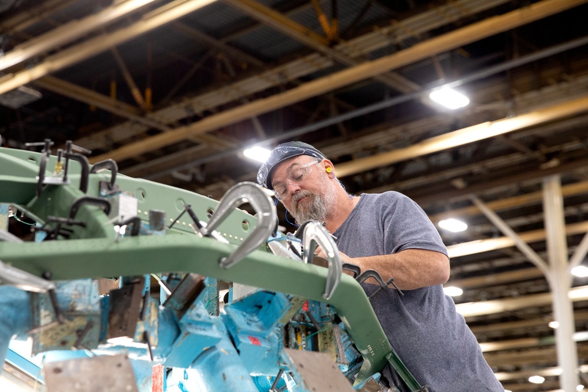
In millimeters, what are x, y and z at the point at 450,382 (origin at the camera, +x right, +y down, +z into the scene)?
(472, 563, 2184)

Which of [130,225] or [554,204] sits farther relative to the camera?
[554,204]

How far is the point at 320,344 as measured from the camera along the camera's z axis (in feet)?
6.49

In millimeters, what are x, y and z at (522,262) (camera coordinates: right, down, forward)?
(4223, 1228, 13406)

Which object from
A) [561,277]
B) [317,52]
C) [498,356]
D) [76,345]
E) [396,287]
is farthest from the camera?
[498,356]

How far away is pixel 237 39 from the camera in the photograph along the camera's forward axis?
773 cm

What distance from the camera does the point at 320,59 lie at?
24.1 feet

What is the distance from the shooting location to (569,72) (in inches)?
305

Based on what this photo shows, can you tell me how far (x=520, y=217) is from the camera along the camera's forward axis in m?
11.5

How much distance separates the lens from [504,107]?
7.87 m

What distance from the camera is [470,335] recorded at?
235cm

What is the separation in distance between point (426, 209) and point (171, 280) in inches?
389

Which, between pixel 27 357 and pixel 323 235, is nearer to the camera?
pixel 323 235

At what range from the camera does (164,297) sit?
229cm

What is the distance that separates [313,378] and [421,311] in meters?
0.70

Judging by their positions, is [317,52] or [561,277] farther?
[561,277]

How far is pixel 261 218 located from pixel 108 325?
0.41 m

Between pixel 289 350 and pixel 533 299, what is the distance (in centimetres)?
1212

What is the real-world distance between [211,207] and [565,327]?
755 cm

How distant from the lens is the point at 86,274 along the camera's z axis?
4.67ft

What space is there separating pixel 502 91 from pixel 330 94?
197 cm

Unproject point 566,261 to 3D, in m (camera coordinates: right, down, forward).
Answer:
(3.36, 0.81, 8.95)

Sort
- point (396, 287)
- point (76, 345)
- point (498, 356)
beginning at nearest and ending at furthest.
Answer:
1. point (76, 345)
2. point (396, 287)
3. point (498, 356)
